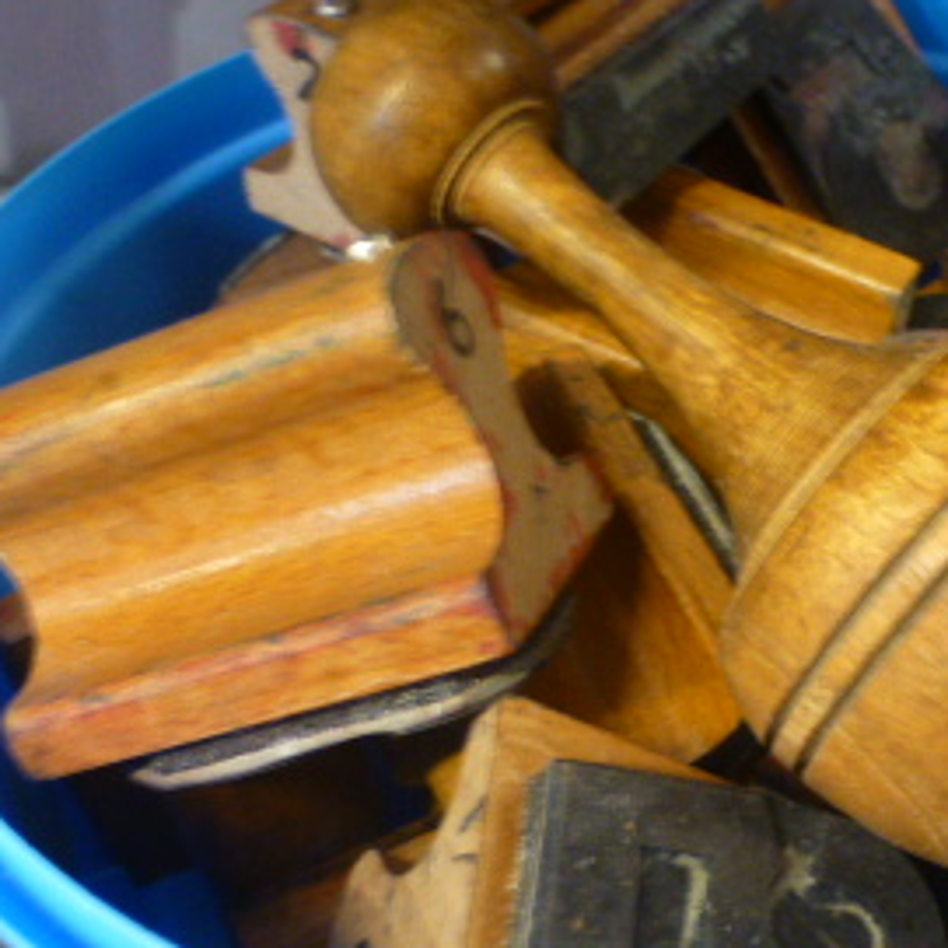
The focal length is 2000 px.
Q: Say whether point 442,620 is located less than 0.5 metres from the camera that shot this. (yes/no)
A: yes
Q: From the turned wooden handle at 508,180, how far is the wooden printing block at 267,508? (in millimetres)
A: 60 millimetres
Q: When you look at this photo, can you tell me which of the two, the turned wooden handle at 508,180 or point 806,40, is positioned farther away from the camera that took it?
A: point 806,40
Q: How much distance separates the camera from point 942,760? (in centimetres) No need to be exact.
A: 21 centimetres
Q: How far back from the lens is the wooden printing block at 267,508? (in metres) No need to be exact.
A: 0.22 metres
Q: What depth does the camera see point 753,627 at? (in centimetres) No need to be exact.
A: 22 centimetres
